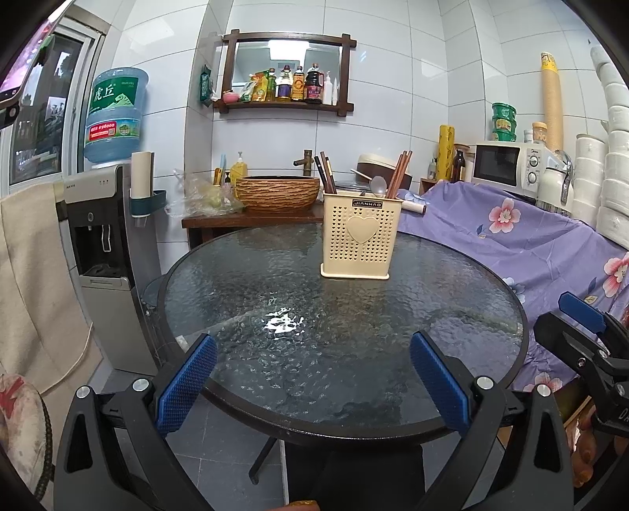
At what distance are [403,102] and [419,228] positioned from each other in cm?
91.3

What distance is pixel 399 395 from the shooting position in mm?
209

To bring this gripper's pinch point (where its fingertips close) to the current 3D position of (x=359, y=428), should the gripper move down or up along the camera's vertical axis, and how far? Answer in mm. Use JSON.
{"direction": "down", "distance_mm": 108}

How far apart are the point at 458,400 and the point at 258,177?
1.269m

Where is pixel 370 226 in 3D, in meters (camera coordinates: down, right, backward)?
(-0.067, 0.098, -0.413)

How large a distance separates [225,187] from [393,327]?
1.085 metres

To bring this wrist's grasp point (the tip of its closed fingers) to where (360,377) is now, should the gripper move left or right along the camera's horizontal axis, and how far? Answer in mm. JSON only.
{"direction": "right", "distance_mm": 49}

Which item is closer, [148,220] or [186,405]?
[186,405]

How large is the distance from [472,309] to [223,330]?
407mm

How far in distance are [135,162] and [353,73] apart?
4.074 ft

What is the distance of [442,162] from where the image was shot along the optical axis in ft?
3.918

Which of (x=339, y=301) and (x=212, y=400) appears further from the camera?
(x=339, y=301)

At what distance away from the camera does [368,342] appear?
0.289 metres

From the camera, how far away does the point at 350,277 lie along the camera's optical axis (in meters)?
0.458

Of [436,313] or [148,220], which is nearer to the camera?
[436,313]

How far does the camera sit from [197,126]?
902 mm

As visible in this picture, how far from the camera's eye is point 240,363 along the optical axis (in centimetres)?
24.3

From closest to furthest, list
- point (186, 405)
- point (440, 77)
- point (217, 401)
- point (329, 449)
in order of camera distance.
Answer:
point (186, 405) < point (329, 449) < point (217, 401) < point (440, 77)

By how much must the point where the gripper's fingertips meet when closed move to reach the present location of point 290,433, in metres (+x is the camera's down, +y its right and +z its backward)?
(0.111, -0.020, -0.040)

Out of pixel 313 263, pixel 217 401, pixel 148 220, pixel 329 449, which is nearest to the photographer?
pixel 329 449

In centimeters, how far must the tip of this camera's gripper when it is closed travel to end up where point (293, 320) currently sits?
20.1

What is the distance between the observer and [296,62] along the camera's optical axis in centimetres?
103.0

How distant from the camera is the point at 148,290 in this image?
2.675 feet

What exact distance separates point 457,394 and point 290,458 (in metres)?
0.379

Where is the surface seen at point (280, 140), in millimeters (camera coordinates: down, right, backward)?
(-691, -188, -1213)

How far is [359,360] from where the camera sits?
259mm

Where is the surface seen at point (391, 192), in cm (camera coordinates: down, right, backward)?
(-14.3, 15.4, -44.7)
